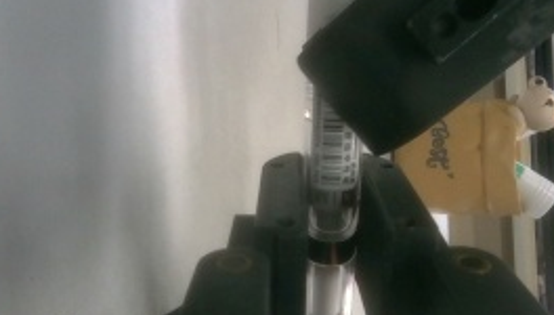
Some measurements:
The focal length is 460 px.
How far is the spot at pixel (61, 166) from where the picture was taken? Answer in a sentence.
The spot at pixel (61, 166) has a depth from the camera of 9.3 cm.
What's the camera's distance to the spot at pixel (431, 72)? Answer in a sentence.
Along the camera's viewing axis, the spot at pixel (431, 72) is 6.5 cm out.
Give me the depth of the spot at pixel (552, 194). Answer in a sentence.
In camera coordinates, the spot at pixel (552, 194) has a depth of 28.5 cm.
Measured from the camera, is the spot at pixel (492, 164) farther than the spot at pixel (3, 295)?
yep
